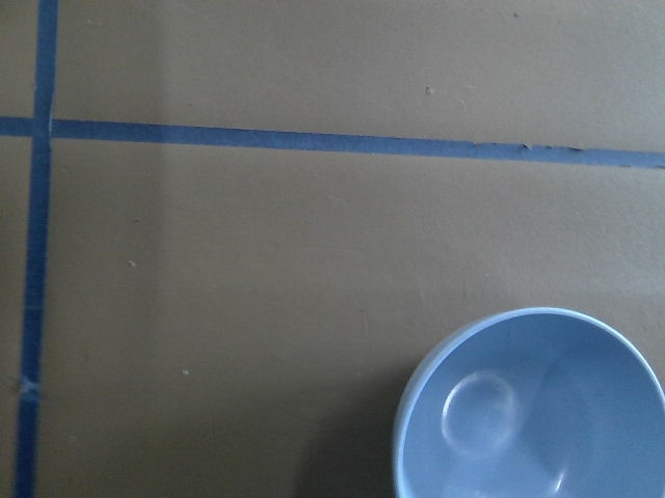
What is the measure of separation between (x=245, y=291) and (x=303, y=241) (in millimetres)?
41

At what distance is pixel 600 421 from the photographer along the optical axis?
0.844 ft

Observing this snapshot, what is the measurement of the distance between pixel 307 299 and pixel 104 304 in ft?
0.345

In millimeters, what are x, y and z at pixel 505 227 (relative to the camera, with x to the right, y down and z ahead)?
(100, -14, 280)

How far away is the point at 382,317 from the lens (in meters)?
0.269

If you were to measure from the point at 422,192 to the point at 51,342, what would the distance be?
0.696 feet

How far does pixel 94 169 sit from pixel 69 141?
0.019 meters

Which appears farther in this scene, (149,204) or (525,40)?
(525,40)

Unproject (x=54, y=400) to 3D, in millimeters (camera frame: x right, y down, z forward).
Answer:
(-142, 76, 246)

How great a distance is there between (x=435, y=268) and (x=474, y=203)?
0.143 feet

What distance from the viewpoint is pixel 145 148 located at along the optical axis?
25.5 centimetres

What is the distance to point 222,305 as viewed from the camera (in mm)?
258

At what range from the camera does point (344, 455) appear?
0.864 feet

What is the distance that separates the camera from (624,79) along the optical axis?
0.293 metres

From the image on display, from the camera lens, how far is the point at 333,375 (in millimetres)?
264

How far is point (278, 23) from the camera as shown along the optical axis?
26.7cm

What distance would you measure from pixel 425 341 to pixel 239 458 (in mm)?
118

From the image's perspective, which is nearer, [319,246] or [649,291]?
[319,246]

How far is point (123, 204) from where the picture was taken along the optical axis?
253 millimetres

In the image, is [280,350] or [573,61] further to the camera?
[573,61]

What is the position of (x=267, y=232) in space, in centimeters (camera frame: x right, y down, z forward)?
(-3.5, -1.0, 26.2)
